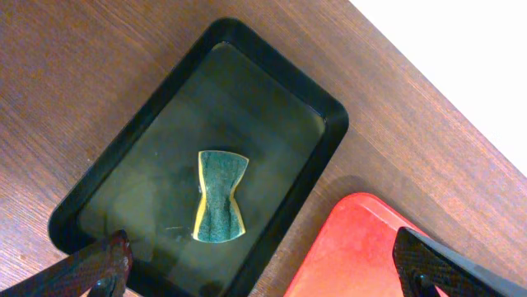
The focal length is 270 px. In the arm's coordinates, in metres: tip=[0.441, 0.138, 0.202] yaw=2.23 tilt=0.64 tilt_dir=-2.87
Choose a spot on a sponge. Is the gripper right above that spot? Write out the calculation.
Sponge: pixel (218, 226)
Spot straight below the gripper: (212, 204)
Error right in the image ≈ 0.006 m
Error up in the image ≈ -0.022 m
Image right, in the arm's axes = (cos(yaw), sin(yaw)) = (cos(2.23), sin(2.23)) = (-0.612, 0.790)
Image up, in the arm's axes = (-sin(yaw), cos(yaw)) = (-0.790, -0.612)
Move = error right · image right + error up · image up = 0.006 · (-0.612, 0.790) + (-0.022) · (-0.790, -0.612) = (0.014, 0.018) m
New position = tip + move = (0.441, 0.138) + (0.014, 0.018) = (0.455, 0.156) m
Distance to move = √(0.014² + 0.018²) = 0.023 m
Lined up (within 0.02 m)? 0.023 ≥ 0.02, so no
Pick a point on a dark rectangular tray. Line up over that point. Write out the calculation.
Dark rectangular tray: pixel (236, 103)
Spot straight below the gripper: (212, 204)
Error right in the image ≈ 0.025 m
Error up in the image ≈ 0.114 m
Image right, in the arm's axes = (cos(yaw), sin(yaw)) = (cos(2.23), sin(2.23)) = (-0.612, 0.790)
Image up, in the arm's axes = (-sin(yaw), cos(yaw)) = (-0.790, -0.612)
Move = error right · image right + error up · image up = 0.025 · (-0.612, 0.790) + 0.114 · (-0.790, -0.612) = (-0.105, -0.050) m
New position = tip + move = (0.441, 0.138) + (-0.105, -0.050) = (0.336, 0.088) m
Distance to move = √((-0.105)² + (-0.050)²) = 0.116 m
Lined up already (within 0.02 m)? 0.116 ≥ 0.02, so no
